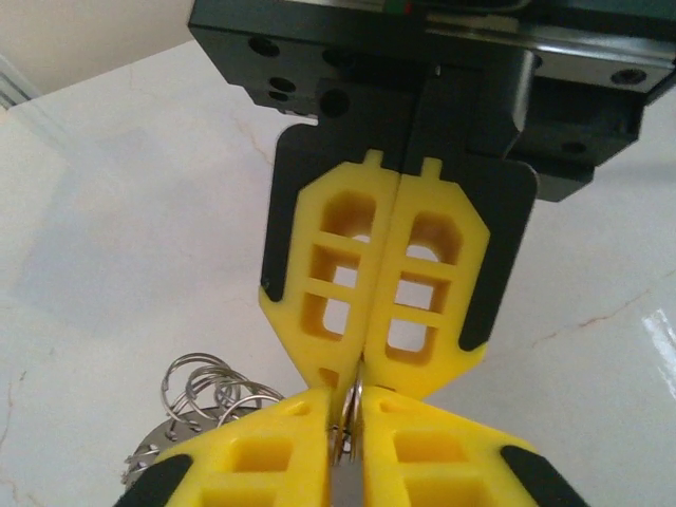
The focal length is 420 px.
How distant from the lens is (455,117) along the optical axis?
8.1 centimetres

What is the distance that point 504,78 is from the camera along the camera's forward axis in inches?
3.11

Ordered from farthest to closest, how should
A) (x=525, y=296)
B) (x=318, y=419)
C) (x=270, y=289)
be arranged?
1. (x=525, y=296)
2. (x=270, y=289)
3. (x=318, y=419)

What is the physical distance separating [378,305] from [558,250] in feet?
0.553

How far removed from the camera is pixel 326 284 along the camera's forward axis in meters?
0.092

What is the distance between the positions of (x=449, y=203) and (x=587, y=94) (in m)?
0.046

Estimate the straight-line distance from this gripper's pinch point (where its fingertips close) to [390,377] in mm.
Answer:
12

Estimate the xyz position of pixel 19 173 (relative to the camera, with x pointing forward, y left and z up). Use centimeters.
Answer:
(45.8, 35.5, 8.8)

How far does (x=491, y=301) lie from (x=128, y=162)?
1.328 ft

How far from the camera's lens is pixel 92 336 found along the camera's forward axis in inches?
11.41

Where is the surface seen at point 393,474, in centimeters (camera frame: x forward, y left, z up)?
(5.8, -0.8, -3.1)

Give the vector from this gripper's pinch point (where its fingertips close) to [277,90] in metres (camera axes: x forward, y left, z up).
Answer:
(0.014, 0.017, 0.077)

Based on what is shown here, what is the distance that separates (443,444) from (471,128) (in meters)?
0.059

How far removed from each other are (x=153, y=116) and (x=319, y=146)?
41.3 centimetres

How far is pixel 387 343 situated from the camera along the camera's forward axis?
0.309 ft

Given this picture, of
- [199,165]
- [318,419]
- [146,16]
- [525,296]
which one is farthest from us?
[146,16]

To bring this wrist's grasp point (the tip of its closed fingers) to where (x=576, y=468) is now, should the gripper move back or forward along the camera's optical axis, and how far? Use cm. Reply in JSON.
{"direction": "forward", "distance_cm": 7.4}

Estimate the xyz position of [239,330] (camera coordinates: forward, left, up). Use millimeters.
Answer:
(255, 61, -47)

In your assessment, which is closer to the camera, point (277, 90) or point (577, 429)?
point (277, 90)

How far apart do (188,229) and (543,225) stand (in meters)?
0.247

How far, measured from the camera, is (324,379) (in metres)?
0.098

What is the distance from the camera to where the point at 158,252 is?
12.42 inches

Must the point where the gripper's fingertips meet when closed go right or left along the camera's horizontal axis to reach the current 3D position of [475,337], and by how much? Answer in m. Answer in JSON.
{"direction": "right", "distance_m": 0.028}

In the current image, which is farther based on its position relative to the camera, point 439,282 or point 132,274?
point 132,274

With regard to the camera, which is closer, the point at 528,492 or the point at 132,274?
the point at 528,492

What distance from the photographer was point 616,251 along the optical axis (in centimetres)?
21.0

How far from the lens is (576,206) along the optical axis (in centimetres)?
23.0
